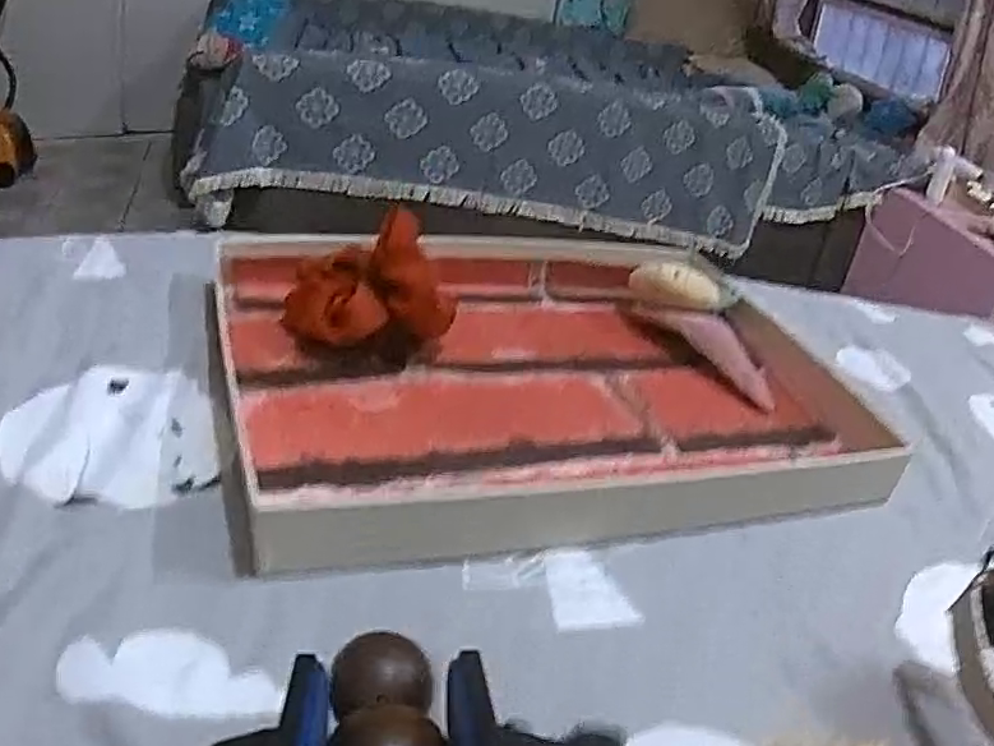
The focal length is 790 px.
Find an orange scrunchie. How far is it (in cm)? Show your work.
Location: (348, 295)
Edge pixels: (294, 333), (431, 264)
Apparent span = sqrt((431 - 294)^2 + (333 - 264)^2) = 153 px
Physical span ≈ 8.0 cm
Distance from the camera = focal length * physical span / apparent span = 790 * 8.0 / 153 = 41.3 cm
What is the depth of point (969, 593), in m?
0.227
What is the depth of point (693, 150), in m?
1.590
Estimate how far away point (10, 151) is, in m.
2.631
